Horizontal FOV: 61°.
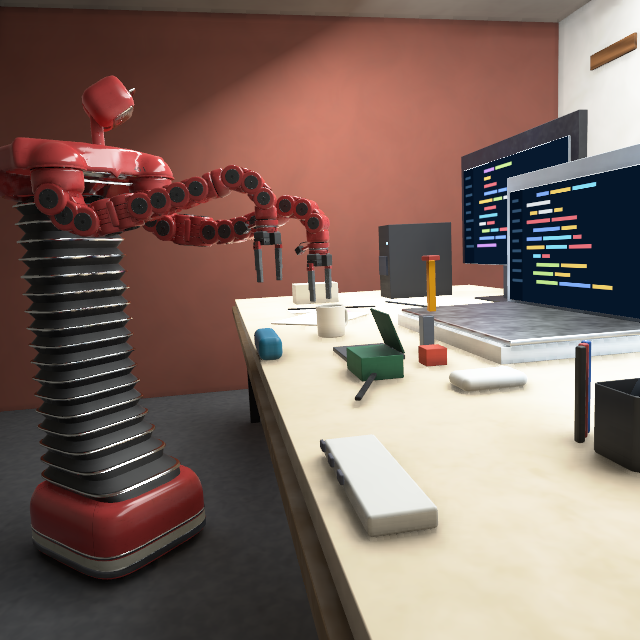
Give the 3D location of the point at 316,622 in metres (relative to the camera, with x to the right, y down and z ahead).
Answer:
(-0.003, 0.277, 0.499)

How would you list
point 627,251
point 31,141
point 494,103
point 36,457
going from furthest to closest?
point 494,103
point 36,457
point 31,141
point 627,251

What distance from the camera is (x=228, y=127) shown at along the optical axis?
384.9 cm

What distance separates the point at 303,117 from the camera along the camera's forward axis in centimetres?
393.6

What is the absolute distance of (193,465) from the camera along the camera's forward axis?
2.651 m

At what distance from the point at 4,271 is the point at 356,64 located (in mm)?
2861

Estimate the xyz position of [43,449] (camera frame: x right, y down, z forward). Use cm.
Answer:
(-151.3, 70.9, 298.2)

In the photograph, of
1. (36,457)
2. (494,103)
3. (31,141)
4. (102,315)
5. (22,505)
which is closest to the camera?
(31,141)

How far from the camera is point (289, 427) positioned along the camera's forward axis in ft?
2.767

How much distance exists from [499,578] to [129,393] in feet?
5.841

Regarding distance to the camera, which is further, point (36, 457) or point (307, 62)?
point (307, 62)

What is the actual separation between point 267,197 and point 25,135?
284.9 cm

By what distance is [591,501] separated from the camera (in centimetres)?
56.1

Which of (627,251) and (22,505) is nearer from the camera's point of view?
(627,251)

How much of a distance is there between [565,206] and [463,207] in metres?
1.341

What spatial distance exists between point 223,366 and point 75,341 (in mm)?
2223

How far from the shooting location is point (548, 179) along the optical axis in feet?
5.442

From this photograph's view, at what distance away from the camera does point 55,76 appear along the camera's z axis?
142.12 inches

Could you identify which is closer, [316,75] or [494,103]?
[316,75]

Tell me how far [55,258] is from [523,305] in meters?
1.540

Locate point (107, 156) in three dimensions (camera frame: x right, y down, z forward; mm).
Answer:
(-670, -515, 1717)

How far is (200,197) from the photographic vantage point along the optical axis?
1590 mm

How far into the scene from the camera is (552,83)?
4256 mm
